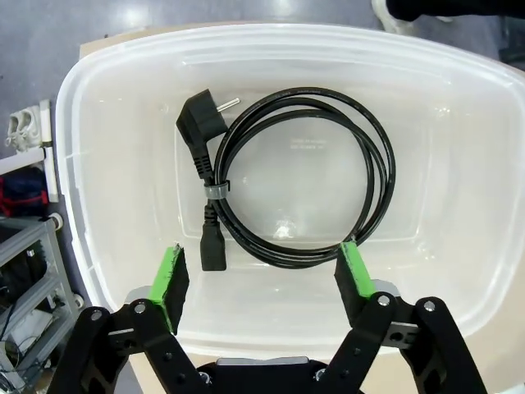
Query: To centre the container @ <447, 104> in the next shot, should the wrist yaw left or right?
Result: right
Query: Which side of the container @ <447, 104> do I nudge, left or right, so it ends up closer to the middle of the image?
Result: right
